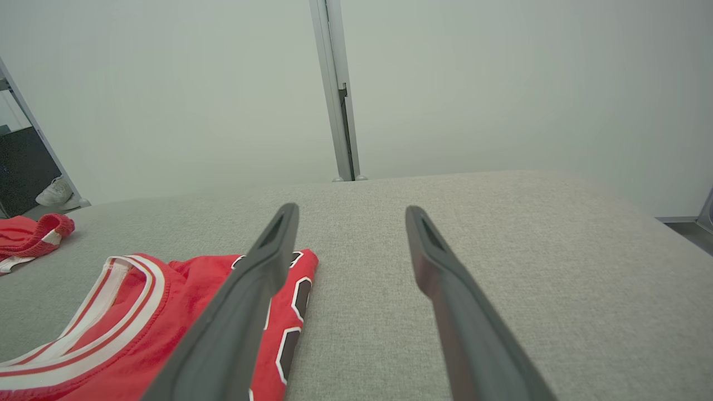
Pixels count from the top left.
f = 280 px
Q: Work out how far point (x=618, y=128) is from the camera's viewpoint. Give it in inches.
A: 24.7 in or so.
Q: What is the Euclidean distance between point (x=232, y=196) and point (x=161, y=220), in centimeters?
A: My estimate is 11.5 cm.
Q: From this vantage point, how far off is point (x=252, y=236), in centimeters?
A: That's 35.3 cm.
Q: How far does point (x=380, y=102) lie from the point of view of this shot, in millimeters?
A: 683 mm from the camera.
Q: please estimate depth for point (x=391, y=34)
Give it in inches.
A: It's 23.9 in away.
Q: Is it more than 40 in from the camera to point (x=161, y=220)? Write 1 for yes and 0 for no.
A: 0
